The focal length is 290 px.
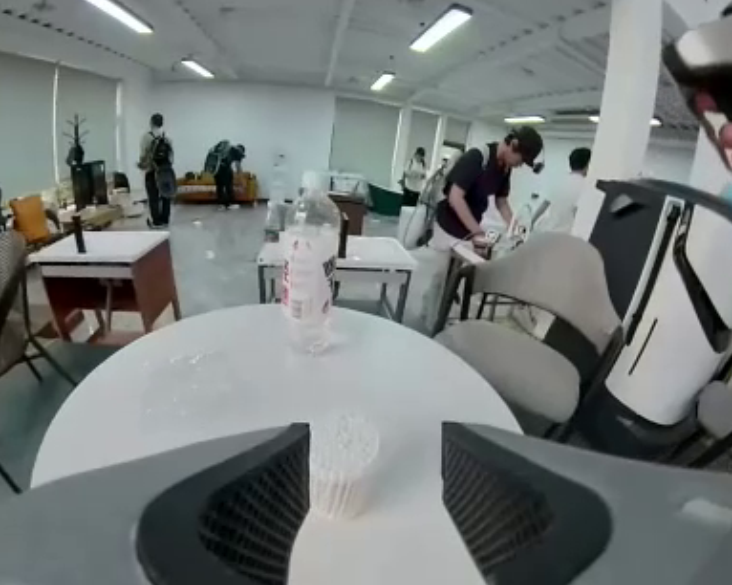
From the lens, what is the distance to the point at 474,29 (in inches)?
97.20

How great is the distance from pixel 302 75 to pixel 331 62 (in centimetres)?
118.0

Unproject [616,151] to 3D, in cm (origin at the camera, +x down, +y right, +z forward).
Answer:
(-79.8, 141.5, 120.6)

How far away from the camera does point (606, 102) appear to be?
119.9 cm

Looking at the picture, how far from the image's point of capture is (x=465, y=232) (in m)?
1.74

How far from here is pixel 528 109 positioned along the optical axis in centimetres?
434.0

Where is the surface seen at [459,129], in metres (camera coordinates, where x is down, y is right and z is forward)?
(-3.090, 1.739, 4.820)

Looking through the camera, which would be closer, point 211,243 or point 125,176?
point 211,243

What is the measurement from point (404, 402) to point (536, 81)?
5.23 m

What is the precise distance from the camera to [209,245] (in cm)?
345.4

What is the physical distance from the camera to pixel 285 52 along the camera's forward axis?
12.533 feet

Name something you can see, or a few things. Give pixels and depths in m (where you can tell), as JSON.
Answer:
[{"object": "small round cotton swab container", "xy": [339, 467], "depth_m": 0.170}, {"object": "water bottle", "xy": [310, 287]}]

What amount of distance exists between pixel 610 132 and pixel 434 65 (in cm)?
373.8

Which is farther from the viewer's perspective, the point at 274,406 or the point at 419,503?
the point at 274,406

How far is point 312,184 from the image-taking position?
299mm

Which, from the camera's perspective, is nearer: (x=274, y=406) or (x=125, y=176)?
(x=274, y=406)

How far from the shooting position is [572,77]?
2.90 m

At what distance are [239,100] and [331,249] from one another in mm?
6259
